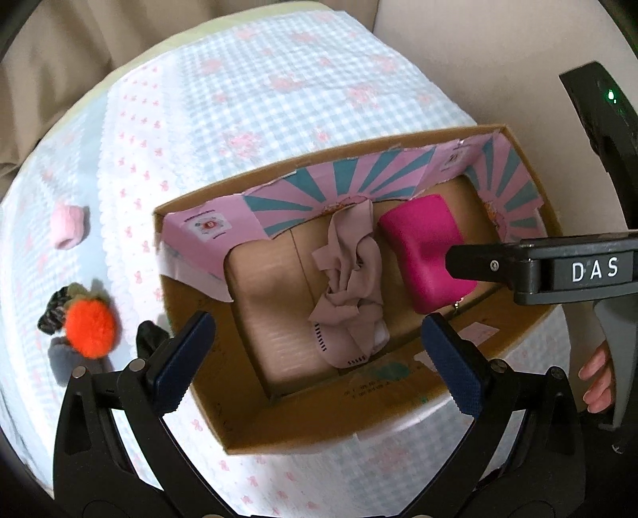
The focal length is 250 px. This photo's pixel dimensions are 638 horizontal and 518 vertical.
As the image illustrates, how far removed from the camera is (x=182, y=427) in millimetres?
189

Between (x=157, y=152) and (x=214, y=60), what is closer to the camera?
(x=157, y=152)

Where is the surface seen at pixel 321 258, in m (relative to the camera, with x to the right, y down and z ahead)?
(0.003, 0.010, 0.217)

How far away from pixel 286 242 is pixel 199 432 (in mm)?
236

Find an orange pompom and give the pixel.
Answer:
(91,326)

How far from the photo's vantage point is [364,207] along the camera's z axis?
0.701ft

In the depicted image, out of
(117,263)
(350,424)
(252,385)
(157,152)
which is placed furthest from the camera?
(157,152)

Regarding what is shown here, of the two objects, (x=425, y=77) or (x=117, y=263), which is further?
(x=425, y=77)

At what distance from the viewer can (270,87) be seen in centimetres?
28.5

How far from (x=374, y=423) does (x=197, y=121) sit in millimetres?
369

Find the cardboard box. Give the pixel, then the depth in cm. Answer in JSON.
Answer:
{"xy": [278, 422], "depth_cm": 13.9}

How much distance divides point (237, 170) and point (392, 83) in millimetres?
255

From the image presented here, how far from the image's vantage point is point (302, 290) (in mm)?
220

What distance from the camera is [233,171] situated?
0.25 meters

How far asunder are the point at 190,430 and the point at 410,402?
0.24 meters

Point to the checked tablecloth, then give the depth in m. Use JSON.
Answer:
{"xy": [247, 99], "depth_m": 0.278}

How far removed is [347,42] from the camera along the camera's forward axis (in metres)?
0.32

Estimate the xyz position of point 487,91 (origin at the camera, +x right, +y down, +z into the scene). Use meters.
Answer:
(0.349, -0.323, 0.341)

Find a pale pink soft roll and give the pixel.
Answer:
(68, 230)

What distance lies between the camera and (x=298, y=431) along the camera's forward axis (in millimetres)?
121

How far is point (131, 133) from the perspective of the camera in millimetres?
268
